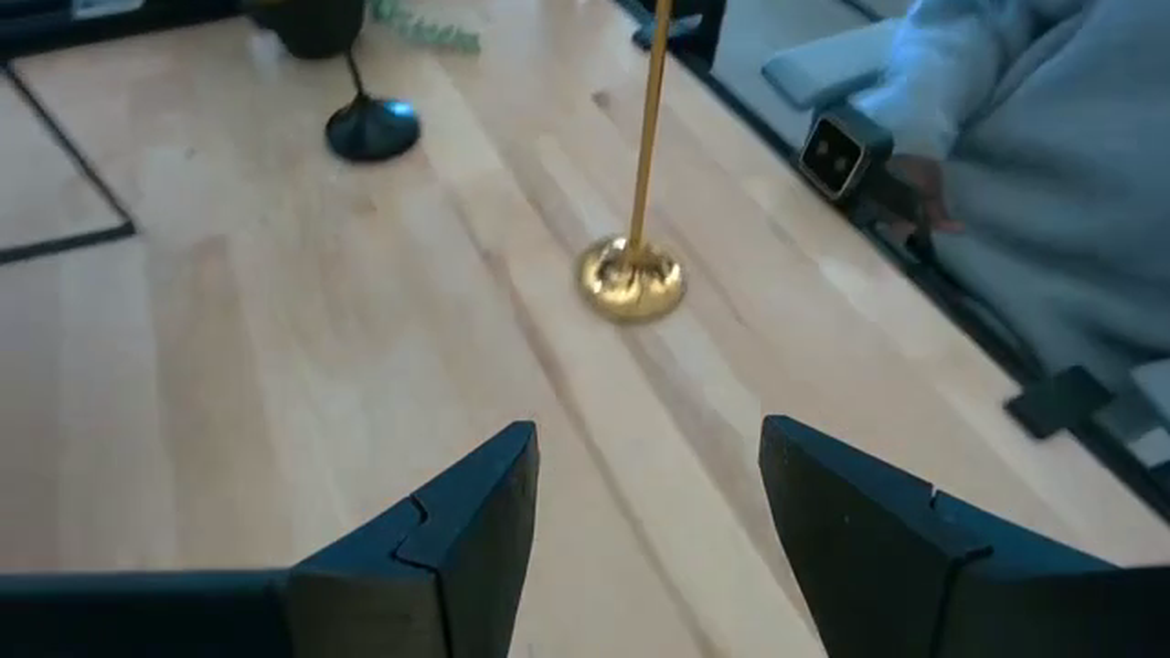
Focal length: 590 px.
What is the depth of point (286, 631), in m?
0.04
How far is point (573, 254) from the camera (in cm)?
37.8
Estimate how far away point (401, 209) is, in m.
0.40
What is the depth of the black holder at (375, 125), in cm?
43.0
